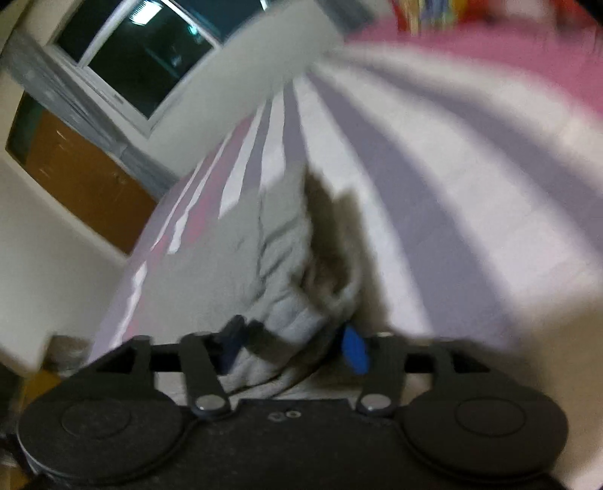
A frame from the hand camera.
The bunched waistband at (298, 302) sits 5.2 in from the camera.
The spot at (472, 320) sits 5.0 in from the camera.
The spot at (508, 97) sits 7.2 in from the camera.
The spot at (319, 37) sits 54.7 in from the camera.
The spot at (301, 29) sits 53.4 in from the camera.
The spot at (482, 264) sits 5.5 in from the camera.
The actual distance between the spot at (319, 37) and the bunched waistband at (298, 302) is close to 77.2 in.
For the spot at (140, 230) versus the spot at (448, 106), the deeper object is the spot at (140, 230).
